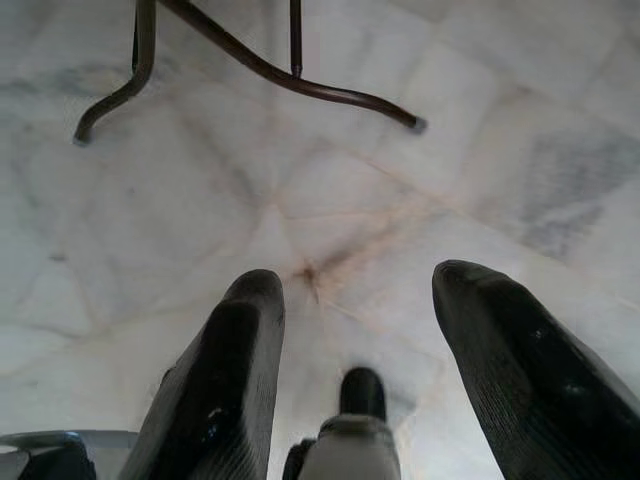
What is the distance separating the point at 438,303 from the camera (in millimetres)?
110

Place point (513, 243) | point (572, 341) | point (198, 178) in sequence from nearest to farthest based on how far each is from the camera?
1. point (572, 341)
2. point (513, 243)
3. point (198, 178)

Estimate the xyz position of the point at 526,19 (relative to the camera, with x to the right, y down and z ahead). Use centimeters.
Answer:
(42.1, -44.8, 82.5)

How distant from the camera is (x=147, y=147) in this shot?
0.81 m

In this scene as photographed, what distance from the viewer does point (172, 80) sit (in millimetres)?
830

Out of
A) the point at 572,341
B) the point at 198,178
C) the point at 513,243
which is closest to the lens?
the point at 572,341

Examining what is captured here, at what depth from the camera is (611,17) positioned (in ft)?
2.69

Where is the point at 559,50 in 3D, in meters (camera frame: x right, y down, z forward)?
(0.479, -0.377, 0.810)

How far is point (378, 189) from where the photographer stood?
0.70 m

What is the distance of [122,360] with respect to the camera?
69.2cm

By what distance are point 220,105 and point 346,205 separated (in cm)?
33.6

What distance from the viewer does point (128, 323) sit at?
71.2 centimetres

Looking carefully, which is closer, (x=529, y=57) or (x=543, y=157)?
(x=543, y=157)

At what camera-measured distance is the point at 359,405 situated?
0.60 meters

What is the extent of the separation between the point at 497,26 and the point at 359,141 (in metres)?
0.40

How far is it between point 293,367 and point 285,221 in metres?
0.24

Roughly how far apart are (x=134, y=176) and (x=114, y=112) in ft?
0.49

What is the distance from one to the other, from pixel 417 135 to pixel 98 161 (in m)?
0.63

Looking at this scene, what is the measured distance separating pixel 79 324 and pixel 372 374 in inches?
20.88

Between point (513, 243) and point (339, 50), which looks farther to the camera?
point (339, 50)

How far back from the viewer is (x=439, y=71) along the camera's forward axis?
0.78m

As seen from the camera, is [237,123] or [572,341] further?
[237,123]

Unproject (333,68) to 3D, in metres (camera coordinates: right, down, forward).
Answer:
(0.024, -0.330, 0.785)
